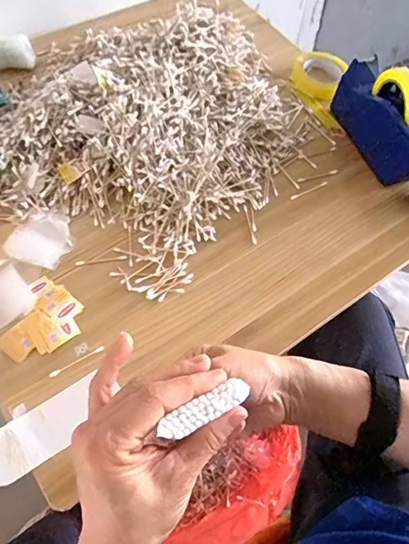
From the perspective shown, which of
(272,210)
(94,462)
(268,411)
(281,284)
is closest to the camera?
(94,462)

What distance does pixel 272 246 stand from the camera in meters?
0.656

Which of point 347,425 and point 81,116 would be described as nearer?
point 347,425

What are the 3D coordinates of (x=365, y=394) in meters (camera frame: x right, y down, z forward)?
(0.134, 0.102, 0.321)

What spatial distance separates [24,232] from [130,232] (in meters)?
0.160

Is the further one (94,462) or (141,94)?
(141,94)

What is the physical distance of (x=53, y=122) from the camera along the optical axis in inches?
28.25

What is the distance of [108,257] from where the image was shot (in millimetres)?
642

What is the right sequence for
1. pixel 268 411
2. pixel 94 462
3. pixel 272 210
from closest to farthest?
1. pixel 94 462
2. pixel 268 411
3. pixel 272 210

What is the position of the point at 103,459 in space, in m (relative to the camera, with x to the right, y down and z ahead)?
(-0.052, 0.098, 0.207)

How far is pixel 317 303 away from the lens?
0.605 metres

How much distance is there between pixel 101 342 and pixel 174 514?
0.371 meters

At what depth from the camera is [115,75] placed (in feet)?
2.427

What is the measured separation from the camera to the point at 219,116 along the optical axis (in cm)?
74.4

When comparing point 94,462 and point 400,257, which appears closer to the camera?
point 94,462

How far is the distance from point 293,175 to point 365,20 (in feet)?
3.245

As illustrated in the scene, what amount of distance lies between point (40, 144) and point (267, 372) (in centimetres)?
58.6

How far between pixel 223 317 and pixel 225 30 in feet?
1.919

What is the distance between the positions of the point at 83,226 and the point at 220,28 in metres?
0.482

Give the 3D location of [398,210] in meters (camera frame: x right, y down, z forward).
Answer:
(0.329, -0.102, 0.677)

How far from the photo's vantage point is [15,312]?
59.5 cm

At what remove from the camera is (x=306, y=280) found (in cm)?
61.9

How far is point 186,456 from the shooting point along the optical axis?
22.8cm
